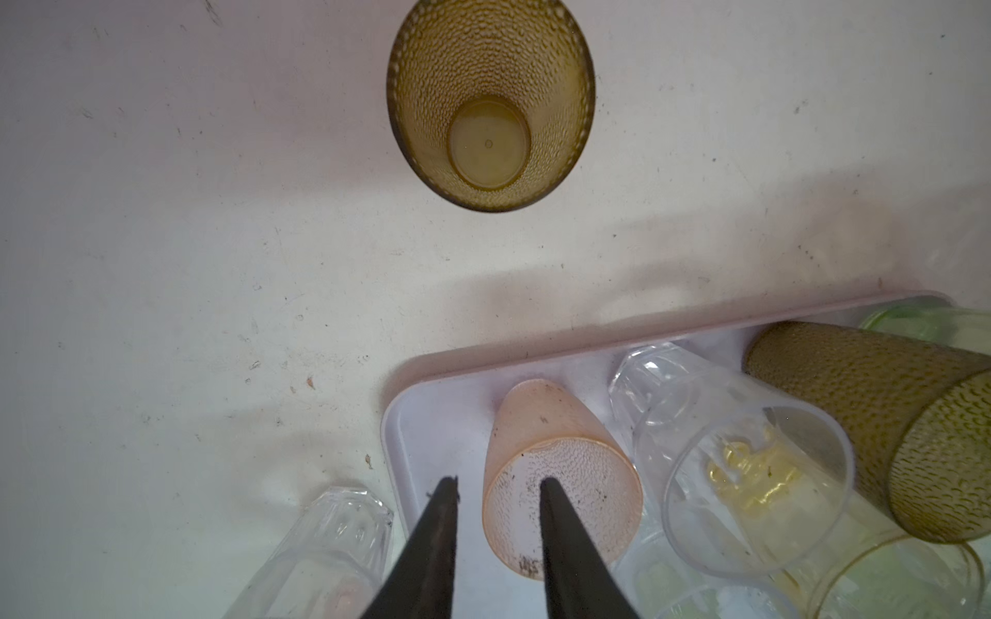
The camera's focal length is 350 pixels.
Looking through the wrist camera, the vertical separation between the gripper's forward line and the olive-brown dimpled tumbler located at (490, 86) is four inches up.
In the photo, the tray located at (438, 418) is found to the left of the gripper.
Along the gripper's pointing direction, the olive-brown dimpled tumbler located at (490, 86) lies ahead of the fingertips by six inches.
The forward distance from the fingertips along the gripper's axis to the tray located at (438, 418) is four inches.
